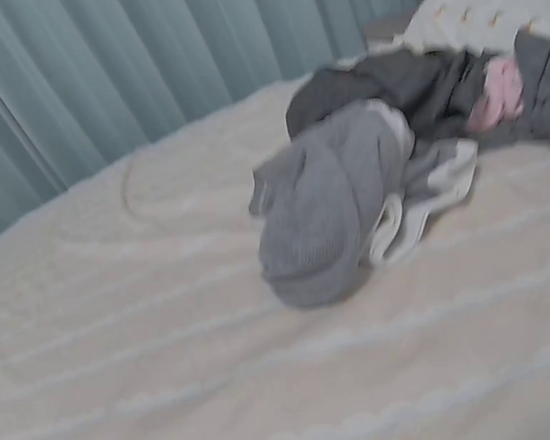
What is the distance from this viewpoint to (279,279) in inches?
13.40

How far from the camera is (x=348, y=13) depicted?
1369mm

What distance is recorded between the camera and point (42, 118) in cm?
130.0

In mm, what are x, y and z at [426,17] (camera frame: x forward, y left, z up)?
(884, -375, 533)

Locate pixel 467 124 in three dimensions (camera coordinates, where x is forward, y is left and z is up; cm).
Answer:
(41.2, -22.3, 12.0)

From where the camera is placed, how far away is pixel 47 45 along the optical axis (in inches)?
46.90

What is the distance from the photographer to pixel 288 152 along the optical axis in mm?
505

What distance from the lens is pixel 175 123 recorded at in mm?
1412

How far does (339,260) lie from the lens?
1.026 feet

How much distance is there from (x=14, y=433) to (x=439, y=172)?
1.922 ft

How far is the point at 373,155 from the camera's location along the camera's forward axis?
13.39 inches

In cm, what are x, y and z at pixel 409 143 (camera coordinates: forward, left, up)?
(40.0, -14.7, 8.9)

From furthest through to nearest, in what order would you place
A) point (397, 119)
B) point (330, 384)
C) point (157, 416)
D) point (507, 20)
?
point (507, 20), point (397, 119), point (157, 416), point (330, 384)

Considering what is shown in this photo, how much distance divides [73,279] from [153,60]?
0.970 metres

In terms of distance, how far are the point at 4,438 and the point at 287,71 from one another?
139.0 cm

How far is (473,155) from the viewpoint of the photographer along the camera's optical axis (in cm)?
38.9

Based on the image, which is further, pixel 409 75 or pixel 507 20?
pixel 507 20

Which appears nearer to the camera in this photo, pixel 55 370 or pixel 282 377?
pixel 282 377

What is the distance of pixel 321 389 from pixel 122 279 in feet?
1.260

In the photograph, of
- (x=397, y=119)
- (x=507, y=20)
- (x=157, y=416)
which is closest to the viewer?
(x=157, y=416)

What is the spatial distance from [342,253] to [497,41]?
619mm

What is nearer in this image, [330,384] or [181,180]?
[330,384]

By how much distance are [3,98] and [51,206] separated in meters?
0.516
